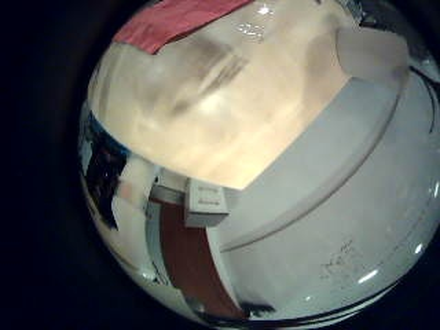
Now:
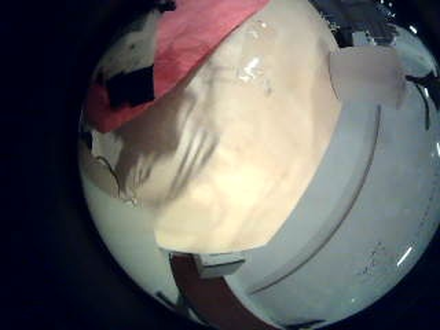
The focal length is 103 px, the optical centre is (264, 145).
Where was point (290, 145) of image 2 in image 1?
[277, 89]
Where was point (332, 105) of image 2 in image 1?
[334, 73]
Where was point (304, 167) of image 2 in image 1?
[290, 118]
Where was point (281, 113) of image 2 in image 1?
[271, 59]
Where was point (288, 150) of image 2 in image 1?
[274, 93]
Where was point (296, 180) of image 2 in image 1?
[280, 128]
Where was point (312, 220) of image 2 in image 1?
[295, 191]
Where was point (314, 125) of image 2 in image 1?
[307, 82]
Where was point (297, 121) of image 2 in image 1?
[288, 71]
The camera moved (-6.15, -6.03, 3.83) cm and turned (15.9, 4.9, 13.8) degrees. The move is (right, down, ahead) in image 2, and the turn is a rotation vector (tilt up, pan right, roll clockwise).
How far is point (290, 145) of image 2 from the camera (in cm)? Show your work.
Match in image 1: (277, 89)
Lens distortion: too large to triangulate
Depth ≈ 19.0 cm
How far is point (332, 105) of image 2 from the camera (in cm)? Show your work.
Match in image 1: (334, 73)
Lens distortion: too large to triangulate
Depth ≈ 25.5 cm
